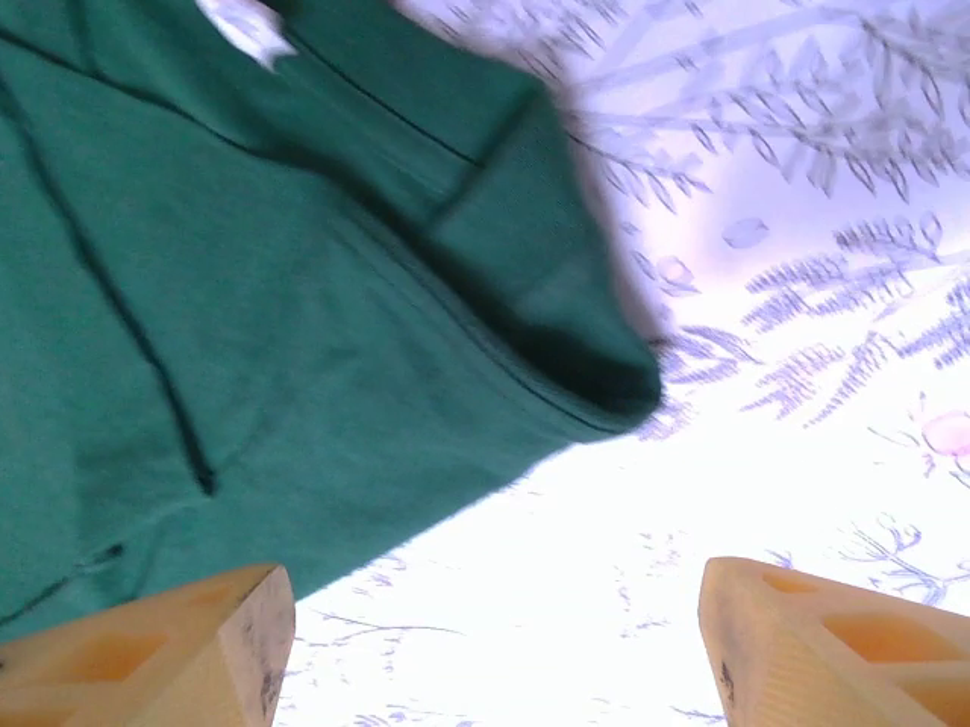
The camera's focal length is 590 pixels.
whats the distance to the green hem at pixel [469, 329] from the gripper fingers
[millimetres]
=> 68 mm
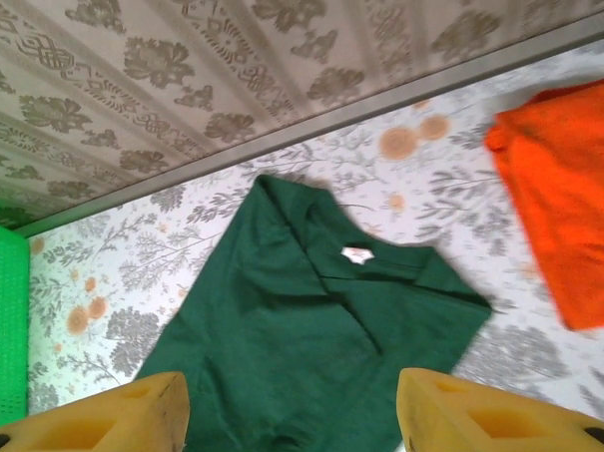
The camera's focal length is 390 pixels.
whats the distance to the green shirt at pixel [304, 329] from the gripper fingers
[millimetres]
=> 335 mm
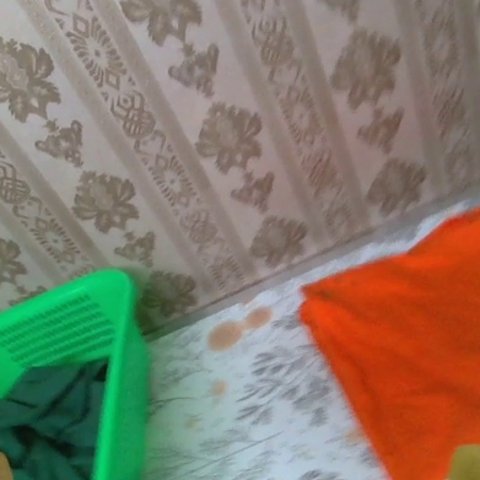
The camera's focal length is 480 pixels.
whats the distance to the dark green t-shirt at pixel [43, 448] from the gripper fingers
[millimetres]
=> 410 mm
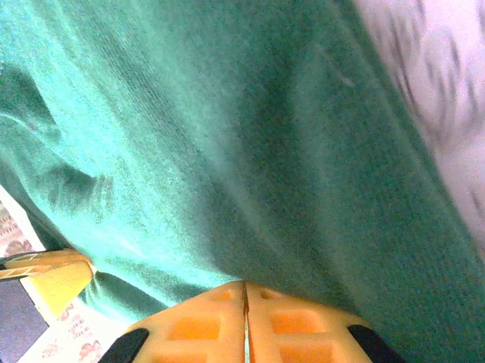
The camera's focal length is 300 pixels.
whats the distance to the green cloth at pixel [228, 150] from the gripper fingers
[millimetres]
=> 46 mm
